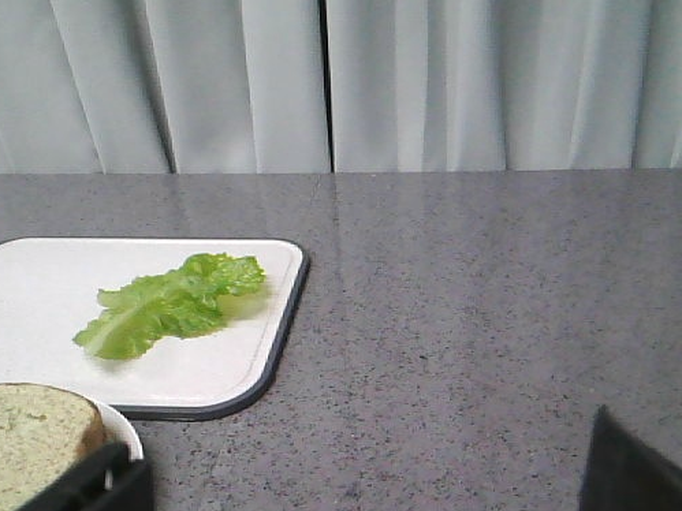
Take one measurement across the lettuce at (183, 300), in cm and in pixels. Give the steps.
Actual span ≈ 14.9 cm
Edges: (76, 341), (263, 271)
Span in the image = sqrt((263 - 76)^2 + (341 - 271)^2) = 200 px
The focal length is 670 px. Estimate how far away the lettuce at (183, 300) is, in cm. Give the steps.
Distance from the camera = focal length * actual span / span in the image = 670 * 14.9 / 200 = 49.9 cm
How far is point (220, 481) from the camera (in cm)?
39.2
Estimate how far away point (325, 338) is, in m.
0.510
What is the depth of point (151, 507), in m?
0.119
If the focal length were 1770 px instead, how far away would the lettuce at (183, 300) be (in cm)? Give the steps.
Distance from the camera = focal length * actual span / span in the image = 1770 * 14.9 / 200 = 131.9 cm
